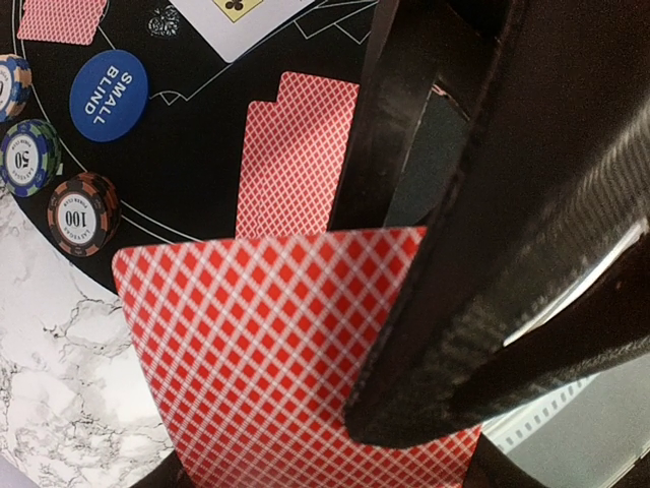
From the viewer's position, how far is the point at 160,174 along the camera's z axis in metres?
0.156

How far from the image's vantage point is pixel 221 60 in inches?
5.61

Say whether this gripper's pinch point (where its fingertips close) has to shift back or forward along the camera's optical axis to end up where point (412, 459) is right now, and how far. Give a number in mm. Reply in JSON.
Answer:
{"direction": "back", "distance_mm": 35}

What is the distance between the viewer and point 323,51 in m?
0.147

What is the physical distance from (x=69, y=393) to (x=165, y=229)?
0.166 meters

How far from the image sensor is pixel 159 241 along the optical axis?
16.6 centimetres

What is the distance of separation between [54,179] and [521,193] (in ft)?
0.700

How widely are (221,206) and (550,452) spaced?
407 millimetres

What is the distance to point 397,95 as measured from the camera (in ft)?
0.210

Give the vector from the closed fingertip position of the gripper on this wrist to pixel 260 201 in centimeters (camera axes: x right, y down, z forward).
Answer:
(-3.6, -7.7, 7.3)

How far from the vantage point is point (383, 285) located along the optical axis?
0.159 feet

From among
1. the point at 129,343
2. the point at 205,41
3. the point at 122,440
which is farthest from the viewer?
the point at 122,440

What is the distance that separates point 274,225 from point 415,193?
74 mm

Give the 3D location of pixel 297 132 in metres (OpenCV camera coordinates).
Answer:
(-0.017, -0.057, 0.158)

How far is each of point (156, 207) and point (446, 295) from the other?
0.539ft

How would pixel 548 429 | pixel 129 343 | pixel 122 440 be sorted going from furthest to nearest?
pixel 548 429 → pixel 122 440 → pixel 129 343

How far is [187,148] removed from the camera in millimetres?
154

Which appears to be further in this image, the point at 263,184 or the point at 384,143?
the point at 263,184

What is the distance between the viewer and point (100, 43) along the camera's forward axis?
0.129 metres

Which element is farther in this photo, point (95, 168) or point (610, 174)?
point (95, 168)

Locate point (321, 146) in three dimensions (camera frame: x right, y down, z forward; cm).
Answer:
(-0.5, -5.0, 16.1)

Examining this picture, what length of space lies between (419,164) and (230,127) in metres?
0.097

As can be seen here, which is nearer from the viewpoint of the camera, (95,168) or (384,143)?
(384,143)

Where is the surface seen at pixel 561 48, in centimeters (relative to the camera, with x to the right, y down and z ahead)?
(2.1, -1.8, 2.3)

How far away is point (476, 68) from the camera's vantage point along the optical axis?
2.53 inches

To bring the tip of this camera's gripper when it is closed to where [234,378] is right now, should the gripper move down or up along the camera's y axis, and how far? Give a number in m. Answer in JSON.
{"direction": "up", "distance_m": 0.032}

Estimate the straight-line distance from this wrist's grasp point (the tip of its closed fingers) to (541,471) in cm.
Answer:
38.0
